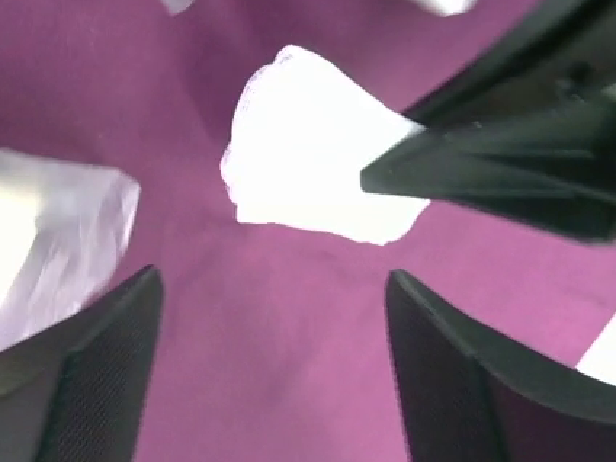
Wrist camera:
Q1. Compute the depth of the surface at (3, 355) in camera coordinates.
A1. 8.7 cm from the camera.

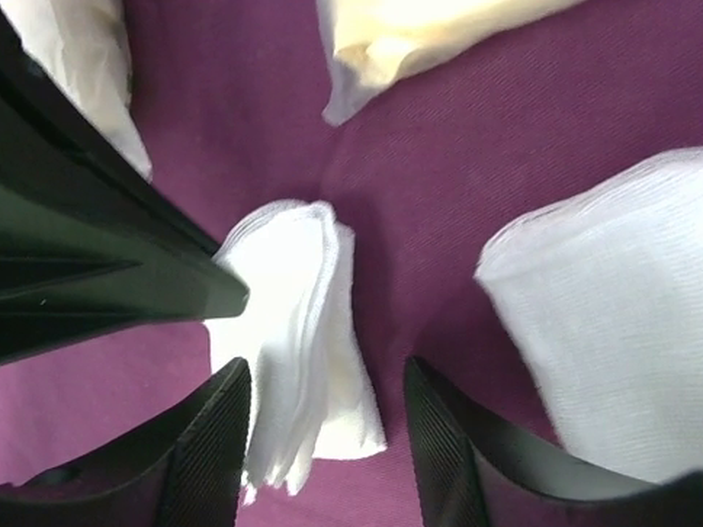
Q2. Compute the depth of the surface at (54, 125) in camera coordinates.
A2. 11.2 cm from the camera.

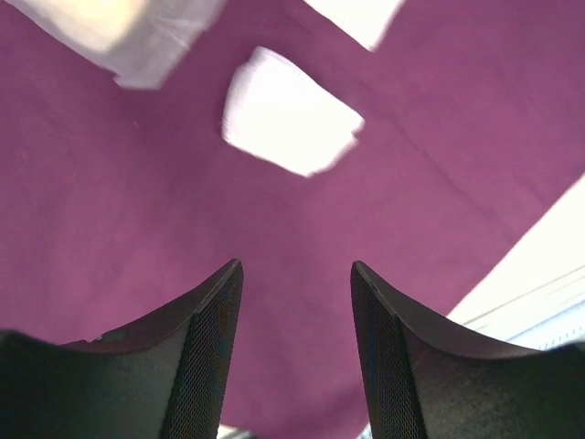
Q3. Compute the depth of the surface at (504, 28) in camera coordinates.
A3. 24.2 cm from the camera.

